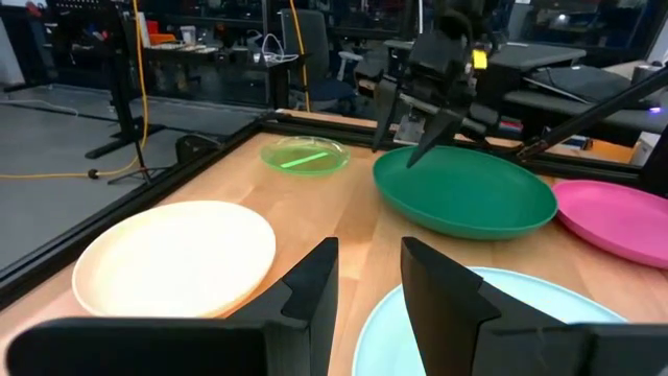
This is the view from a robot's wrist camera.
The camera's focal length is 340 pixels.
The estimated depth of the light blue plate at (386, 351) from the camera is 10.4 inches.
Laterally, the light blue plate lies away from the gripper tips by 1.1 inches to the right.
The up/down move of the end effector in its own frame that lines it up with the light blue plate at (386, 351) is 6.0 inches down.
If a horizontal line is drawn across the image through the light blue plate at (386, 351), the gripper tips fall above it.
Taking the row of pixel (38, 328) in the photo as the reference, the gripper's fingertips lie above it.
